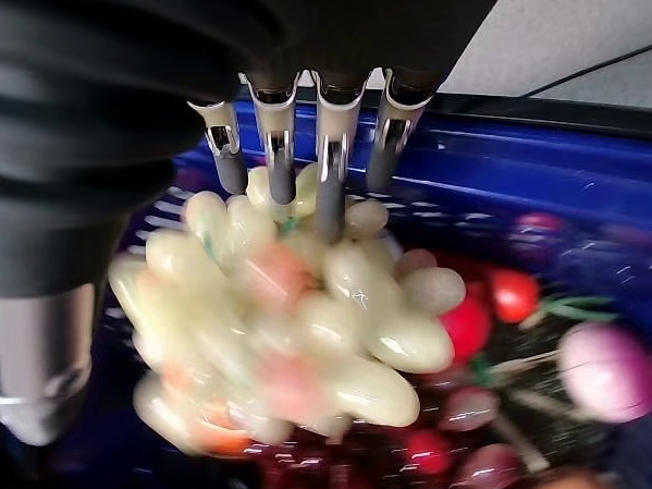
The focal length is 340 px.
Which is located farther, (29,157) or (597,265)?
(597,265)

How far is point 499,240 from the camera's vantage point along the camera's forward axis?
189 millimetres

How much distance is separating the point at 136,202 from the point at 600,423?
34.7cm

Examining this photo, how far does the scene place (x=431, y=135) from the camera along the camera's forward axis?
164 mm

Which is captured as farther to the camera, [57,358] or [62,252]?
[57,358]

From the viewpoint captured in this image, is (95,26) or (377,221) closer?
(95,26)

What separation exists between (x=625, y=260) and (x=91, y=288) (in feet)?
0.70

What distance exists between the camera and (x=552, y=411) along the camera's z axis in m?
0.28

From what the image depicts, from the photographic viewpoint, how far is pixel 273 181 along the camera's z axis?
0.13m

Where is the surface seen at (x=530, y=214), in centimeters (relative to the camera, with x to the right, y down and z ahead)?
(9.1, -1.3, 16.3)

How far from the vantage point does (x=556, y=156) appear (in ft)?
0.49

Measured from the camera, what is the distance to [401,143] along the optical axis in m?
0.13

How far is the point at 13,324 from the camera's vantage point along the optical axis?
3.14 inches

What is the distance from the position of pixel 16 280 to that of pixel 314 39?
0.269 ft

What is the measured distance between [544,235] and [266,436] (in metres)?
0.15

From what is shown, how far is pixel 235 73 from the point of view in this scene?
6.3cm

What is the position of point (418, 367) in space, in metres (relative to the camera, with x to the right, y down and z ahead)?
(0.033, 0.044, 0.126)
